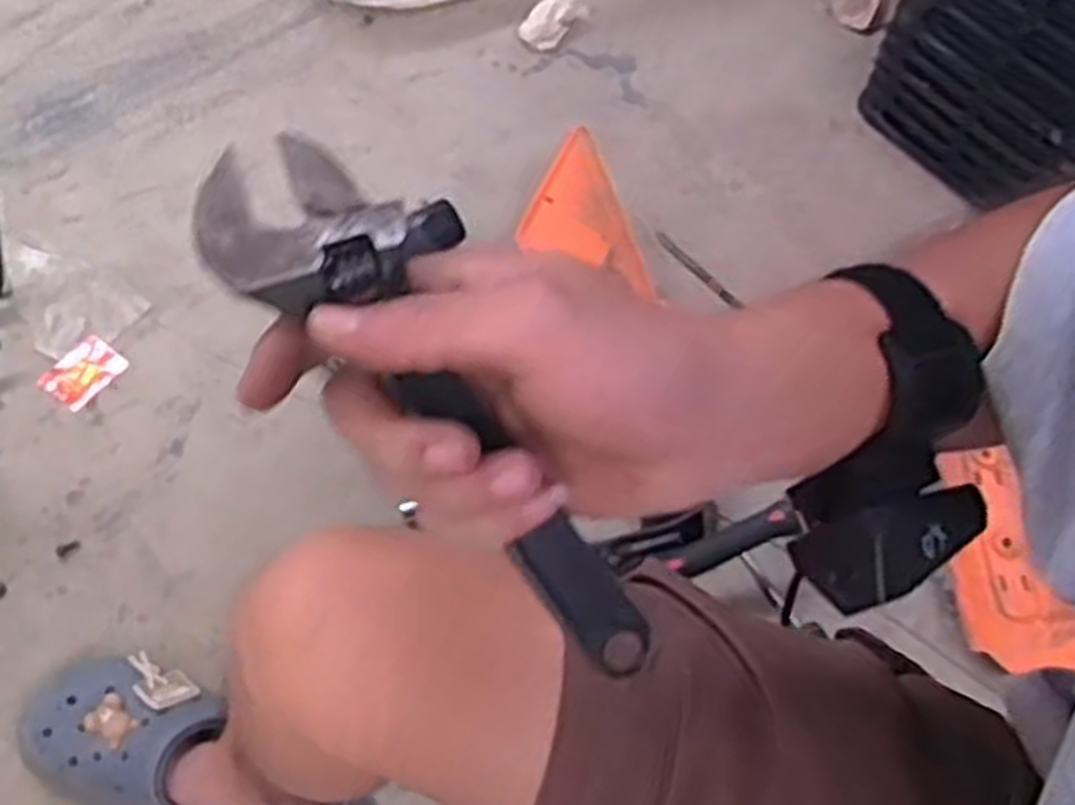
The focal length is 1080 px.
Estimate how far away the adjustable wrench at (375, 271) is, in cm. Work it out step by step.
Opposite edges: (200, 183), (650, 646)
Actual size across the line of sight ≈ 18.7 cm
Size in pixels = √((650 - 200)² + (646 - 183)²) = 646 px
Depth = focal length · actual size / size in pixels = 1080 · 18.7 / 646 = 31.3 cm
